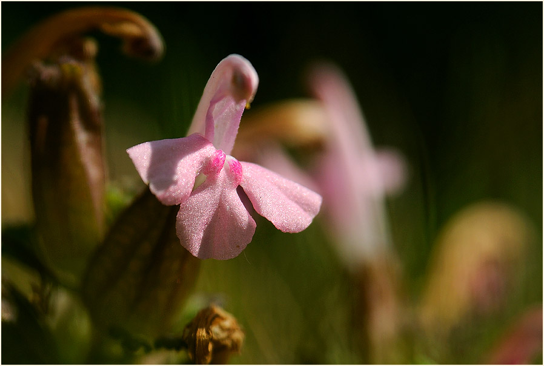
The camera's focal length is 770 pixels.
Can you tell how far the pink flower petal near <215, 218> is from the camera? [centimetres] Leave out the unit.
4.7
the depth at the pink flower near <221, 173>? [centimetres] Leave out the unit.
4.8
is the lateral petal near <171, 165> closer than 3 cm to the camera
Yes or no?
No
depth of the spot at pixel <116, 232>
[centimetres] Leave out the unit.
5.6
Say the depth of the spot at pixel <252, 183>. [centimetres] Leave out the unit.
4.9
From the camera, how far is the spot at pixel <56, 105>? [centimetres] Leave out the unit.
5.9
what is distance of the spot at pixel <36, 57> to the camera
[centimetres] Leave out the unit.
6.4
